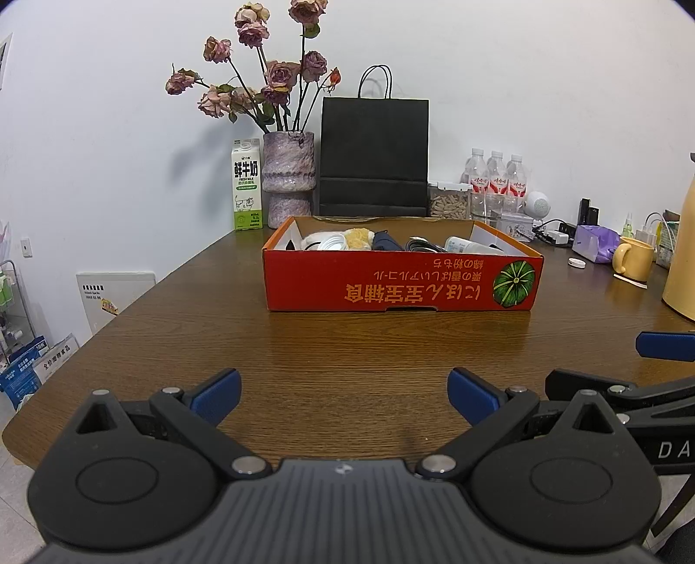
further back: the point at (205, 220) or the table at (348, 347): the point at (205, 220)
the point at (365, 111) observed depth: 679mm
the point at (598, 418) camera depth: 69mm
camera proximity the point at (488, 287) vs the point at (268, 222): the point at (488, 287)
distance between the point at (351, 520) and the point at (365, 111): 783mm
